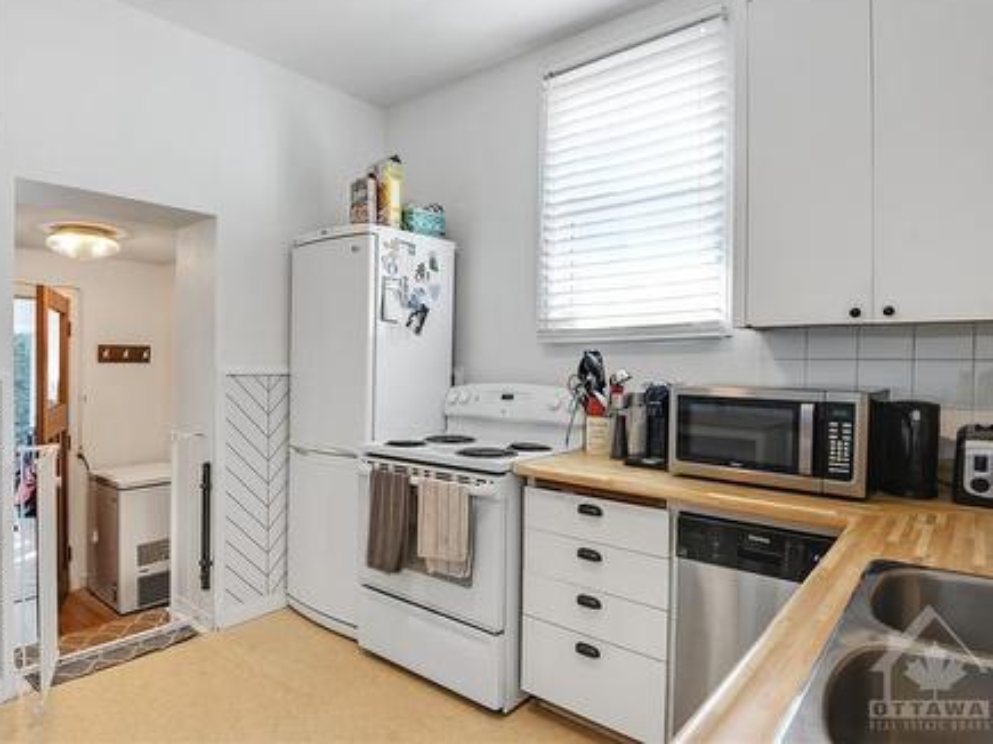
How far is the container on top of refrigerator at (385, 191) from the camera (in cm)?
284.4
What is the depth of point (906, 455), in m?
1.78
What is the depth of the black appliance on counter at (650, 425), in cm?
221.5
